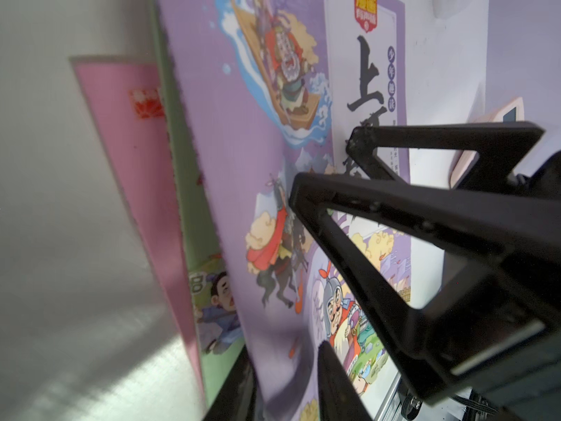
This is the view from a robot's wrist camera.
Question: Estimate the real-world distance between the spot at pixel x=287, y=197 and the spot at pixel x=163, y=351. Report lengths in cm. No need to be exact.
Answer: about 8 centimetres

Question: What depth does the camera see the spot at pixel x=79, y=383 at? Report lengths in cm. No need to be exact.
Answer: about 8 centimetres

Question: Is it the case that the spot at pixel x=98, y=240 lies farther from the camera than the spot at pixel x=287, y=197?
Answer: no

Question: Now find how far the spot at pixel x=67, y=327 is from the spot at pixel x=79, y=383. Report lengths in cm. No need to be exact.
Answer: about 2 centimetres

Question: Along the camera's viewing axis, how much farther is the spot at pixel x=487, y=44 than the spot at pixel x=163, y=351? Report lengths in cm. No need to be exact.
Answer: about 24 centimetres

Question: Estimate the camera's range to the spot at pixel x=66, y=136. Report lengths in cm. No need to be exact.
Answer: about 7 centimetres

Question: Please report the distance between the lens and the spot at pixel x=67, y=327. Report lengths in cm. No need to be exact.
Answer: about 7 centimetres

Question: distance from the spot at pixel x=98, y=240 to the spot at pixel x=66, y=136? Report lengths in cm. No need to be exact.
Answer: about 3 centimetres

